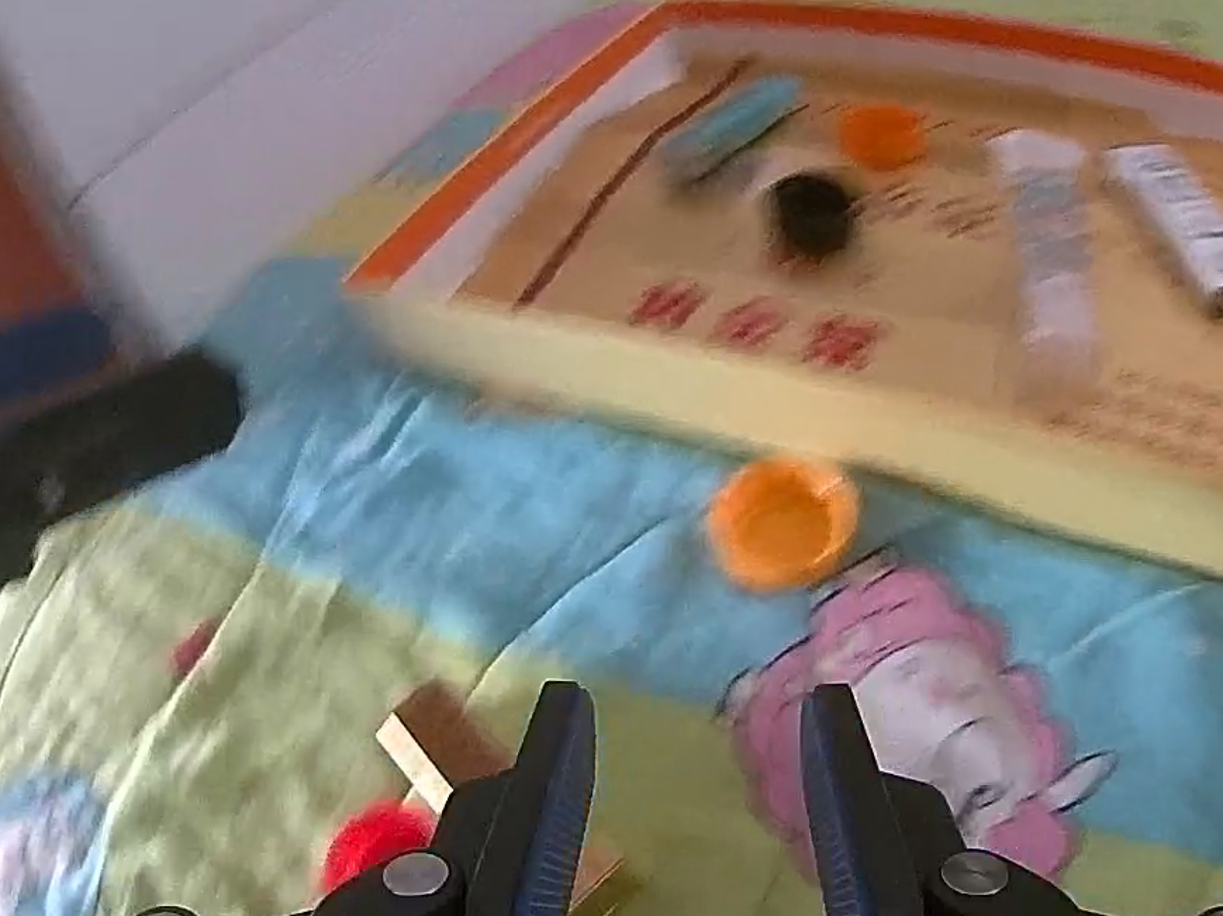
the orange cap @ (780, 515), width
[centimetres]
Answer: 3.5 cm
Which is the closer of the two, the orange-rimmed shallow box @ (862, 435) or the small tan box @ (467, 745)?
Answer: The small tan box
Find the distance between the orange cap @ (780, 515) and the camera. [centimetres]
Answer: 20.4 cm
